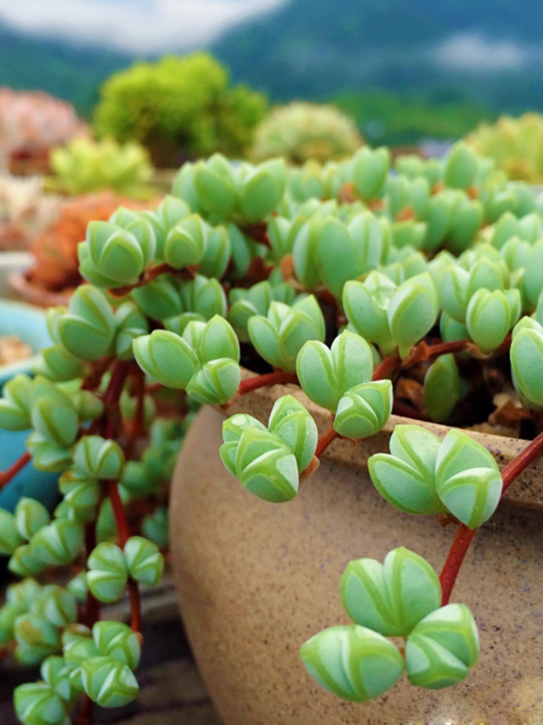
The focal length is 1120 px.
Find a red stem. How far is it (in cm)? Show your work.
Location: (121, 542)
Opposite edges: (113, 480), (139, 630)
Span in pixels = sqrt((139 - 113)^2 + (630 - 480)^2) = 152 px
Real span ≈ 3.1 cm
Distance from the camera = focal length * real span / span in pixels = 1120 * 3.1 / 152 = 22.8 cm
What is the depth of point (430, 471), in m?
0.19
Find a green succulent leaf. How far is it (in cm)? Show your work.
Location: (353, 662)
Opposite edges: (300, 650), (401, 674)
Span in pixels = sqrt((401 - 300)^2 + (674 - 650)^2) = 104 px
Real span ≈ 1.6 cm
Distance from the camera = focal length * real span / span in pixels = 1120 * 1.6 / 104 = 17.2 cm
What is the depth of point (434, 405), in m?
0.22
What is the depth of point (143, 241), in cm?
22.1
